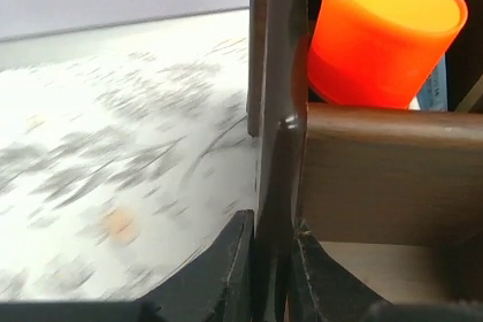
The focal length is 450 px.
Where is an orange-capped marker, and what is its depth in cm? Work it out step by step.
Location: (392, 16)
Edges: (319, 17), (445, 50)
Apparent size = √((445 - 319)² + (50 - 17)²) = 130 px
Actual size ≈ 3.0 cm
Depth = focal length · actual size / apparent size = 450 · 3.0 / 130 = 10.4 cm
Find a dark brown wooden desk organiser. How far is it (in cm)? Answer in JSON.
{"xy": [438, 206], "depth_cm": 13.7}
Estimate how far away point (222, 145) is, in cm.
23.9
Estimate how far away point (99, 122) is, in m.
0.23
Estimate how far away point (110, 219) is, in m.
0.21
